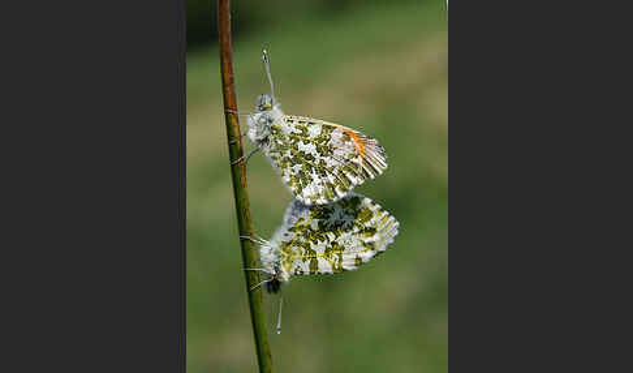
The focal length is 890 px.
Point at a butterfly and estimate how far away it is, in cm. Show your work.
Location: (313, 151)
Endpoints: (249, 115), (373, 178)
Span in pixels = sqrt((373 - 249)**2 + (178 - 115)**2) = 139 px
Actual span ~ 2.4 cm
Depth = focal length * actual span / span in pixels = 890 * 2.4 / 139 = 15.4 cm
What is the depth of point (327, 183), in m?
0.153
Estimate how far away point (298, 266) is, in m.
0.151
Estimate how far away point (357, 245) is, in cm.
15.3
